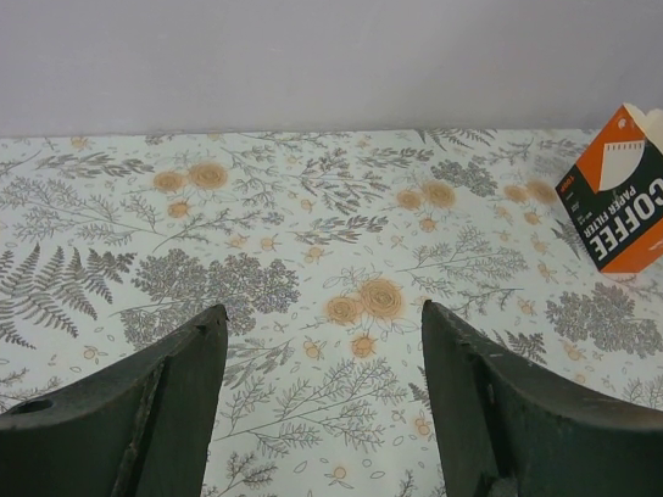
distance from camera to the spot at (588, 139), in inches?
27.7 inches.

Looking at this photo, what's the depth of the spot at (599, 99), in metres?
0.698 metres.

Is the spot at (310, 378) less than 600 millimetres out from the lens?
Yep.

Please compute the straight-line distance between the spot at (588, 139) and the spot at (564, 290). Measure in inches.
12.3 inches.

